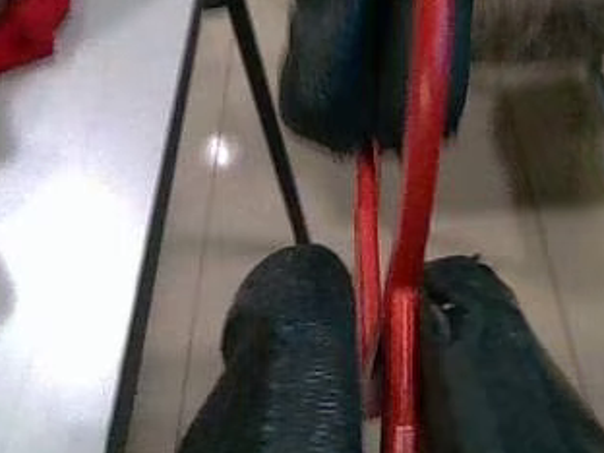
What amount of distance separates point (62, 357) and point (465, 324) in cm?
27.2

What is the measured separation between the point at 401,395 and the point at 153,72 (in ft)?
1.302

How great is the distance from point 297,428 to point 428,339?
0.020 meters

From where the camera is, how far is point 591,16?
96.0cm

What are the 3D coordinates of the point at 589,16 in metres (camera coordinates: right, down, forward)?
(0.351, -0.256, 0.961)

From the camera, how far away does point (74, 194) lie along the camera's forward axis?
1.269ft

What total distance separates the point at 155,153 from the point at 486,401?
34.7 centimetres

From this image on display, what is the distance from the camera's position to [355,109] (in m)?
0.113

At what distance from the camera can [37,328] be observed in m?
0.332

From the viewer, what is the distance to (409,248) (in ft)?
0.284

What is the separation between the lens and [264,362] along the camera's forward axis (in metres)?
0.070

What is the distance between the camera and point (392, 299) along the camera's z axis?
0.085m

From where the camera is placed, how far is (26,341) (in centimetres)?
32.8

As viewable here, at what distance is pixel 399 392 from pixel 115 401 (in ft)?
0.798

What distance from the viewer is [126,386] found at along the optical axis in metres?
0.315

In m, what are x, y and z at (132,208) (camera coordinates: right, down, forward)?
(-0.080, -0.008, 0.373)

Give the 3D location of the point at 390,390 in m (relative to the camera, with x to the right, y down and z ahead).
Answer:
(0.009, 0.017, 0.080)
